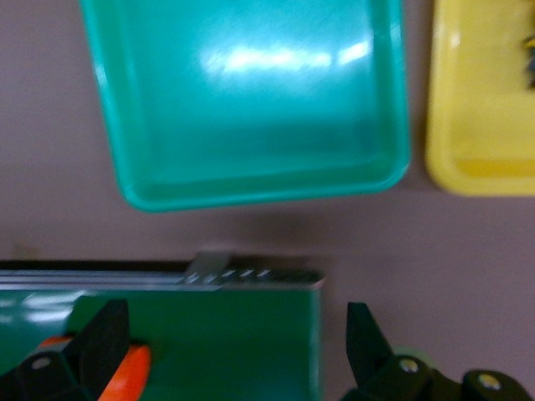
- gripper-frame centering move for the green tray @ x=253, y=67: 2 mm right, 134 mm up
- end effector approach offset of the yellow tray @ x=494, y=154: 159 mm
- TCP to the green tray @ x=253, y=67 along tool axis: 175 mm
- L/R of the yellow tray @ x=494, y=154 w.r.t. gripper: right
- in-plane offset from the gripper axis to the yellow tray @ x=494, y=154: 209 mm right, 60 mm up
